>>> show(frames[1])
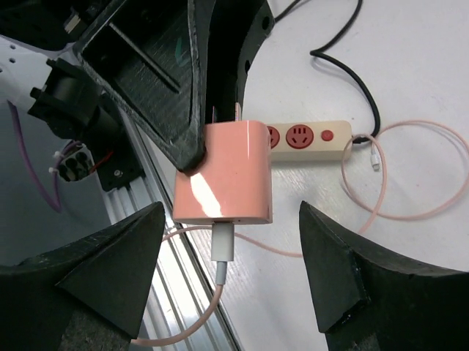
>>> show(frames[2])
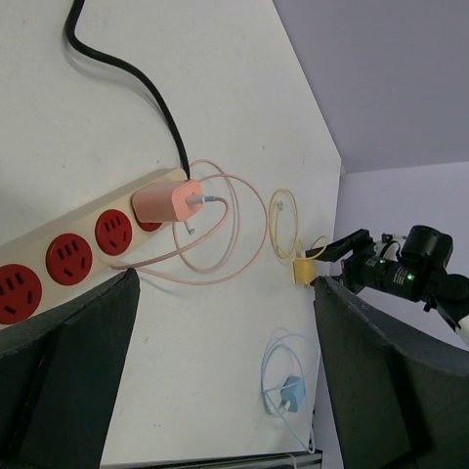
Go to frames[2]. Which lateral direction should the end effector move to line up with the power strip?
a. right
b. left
b
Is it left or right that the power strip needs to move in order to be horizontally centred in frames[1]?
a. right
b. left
b
